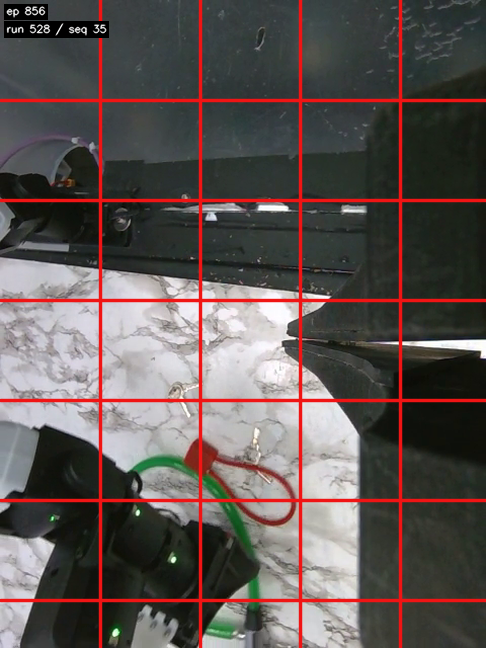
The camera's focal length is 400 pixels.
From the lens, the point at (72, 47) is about fifty-six centimetres away.
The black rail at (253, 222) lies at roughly forty-six centimetres from the camera.
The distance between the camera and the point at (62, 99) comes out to fifty-seven centimetres.
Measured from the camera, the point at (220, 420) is forty-seven centimetres away.
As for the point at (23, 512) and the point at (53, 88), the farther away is the point at (53, 88).
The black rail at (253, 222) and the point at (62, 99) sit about thirty-seven centimetres from each other.
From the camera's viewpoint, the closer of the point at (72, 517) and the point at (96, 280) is the point at (72, 517).
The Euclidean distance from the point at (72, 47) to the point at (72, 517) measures sixty-two centimetres.
